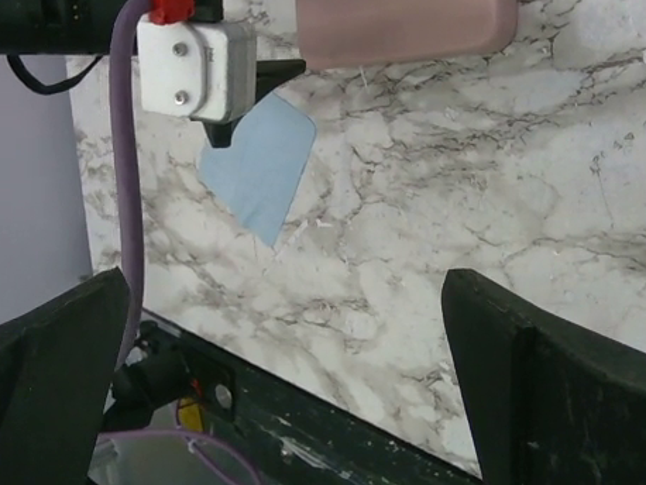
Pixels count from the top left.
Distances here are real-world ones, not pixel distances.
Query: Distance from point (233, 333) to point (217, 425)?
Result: Approx. 142 millimeters.
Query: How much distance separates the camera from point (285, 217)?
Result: Approx. 519 millimeters.
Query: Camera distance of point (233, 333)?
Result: Approx. 623 millimeters.
